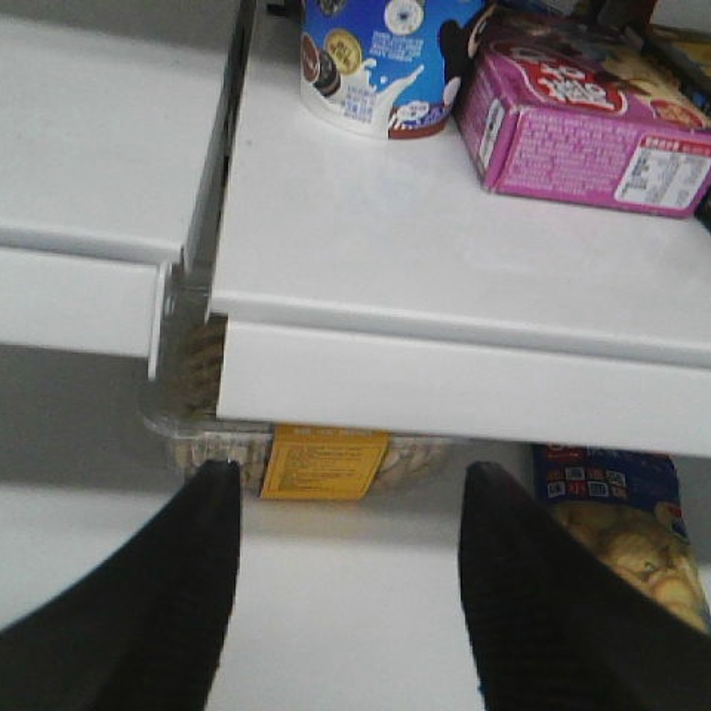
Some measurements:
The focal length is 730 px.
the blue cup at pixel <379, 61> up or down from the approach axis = Up
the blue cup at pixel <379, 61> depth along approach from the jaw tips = 20 cm
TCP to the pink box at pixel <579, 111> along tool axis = 17 cm
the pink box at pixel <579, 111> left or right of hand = Right
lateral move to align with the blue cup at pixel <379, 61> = Right: 1 cm
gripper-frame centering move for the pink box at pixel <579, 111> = Right: 8 cm; up: 5 cm
